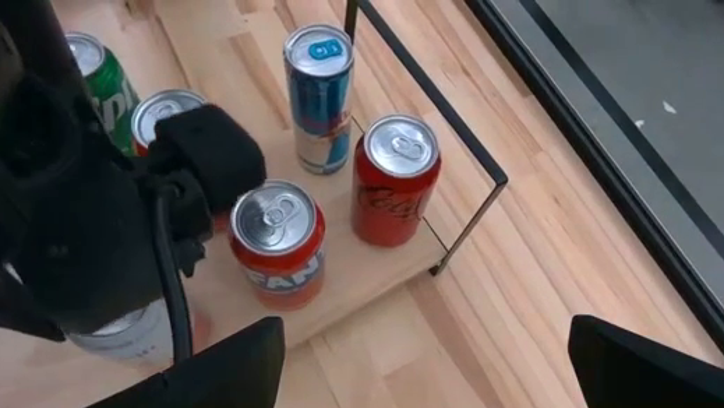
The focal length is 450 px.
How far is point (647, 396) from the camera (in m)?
0.079
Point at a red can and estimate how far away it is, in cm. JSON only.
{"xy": [396, 159], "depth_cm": 32.3}
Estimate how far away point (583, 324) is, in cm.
10.1
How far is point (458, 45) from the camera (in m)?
0.604
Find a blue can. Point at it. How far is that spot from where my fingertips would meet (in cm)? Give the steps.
Where the fingertips would meet: at (434, 330), depth ≈ 10.9 cm
Blue can: at (320, 77), depth ≈ 33.5 cm
Ahead = object depth - fingertip depth = 33.5 - 10.9 = 22.6 cm
Right of the fingertips ≈ -6.3 cm
Down from the fingertips ≈ -14.9 cm
Straight-line distance = sqrt(ahead^2 + right^2 + down^2) = sqrt(22.6^2 + (-6.3)^2 + (-14.9)^2) = 27.8 cm
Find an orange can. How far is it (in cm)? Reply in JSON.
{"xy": [278, 245], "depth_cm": 29.0}
